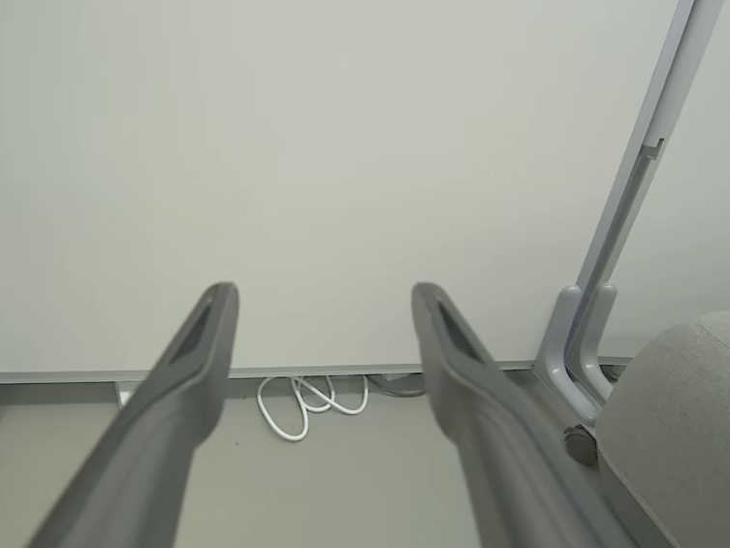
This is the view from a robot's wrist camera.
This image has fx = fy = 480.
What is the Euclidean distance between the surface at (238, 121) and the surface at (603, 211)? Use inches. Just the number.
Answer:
23.0
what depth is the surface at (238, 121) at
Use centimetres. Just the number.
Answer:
58.7
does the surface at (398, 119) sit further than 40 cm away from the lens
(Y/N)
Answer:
Y
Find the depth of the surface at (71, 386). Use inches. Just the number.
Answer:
30.5
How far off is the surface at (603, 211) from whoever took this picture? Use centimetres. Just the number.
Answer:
78.1
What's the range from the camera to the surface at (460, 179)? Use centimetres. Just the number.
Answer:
69.5
